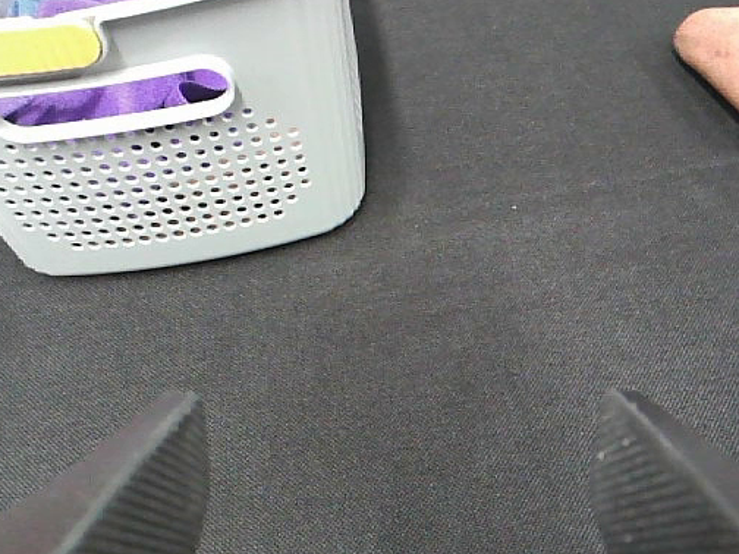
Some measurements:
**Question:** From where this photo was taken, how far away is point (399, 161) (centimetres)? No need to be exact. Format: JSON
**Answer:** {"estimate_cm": 51}

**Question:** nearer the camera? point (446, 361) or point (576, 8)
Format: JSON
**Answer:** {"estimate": "point (446, 361)"}

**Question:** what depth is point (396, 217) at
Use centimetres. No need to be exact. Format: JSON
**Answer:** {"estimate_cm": 48}

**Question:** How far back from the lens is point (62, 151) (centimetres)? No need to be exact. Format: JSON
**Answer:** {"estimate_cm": 37}

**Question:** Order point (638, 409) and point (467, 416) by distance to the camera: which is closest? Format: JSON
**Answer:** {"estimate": "point (638, 409)"}

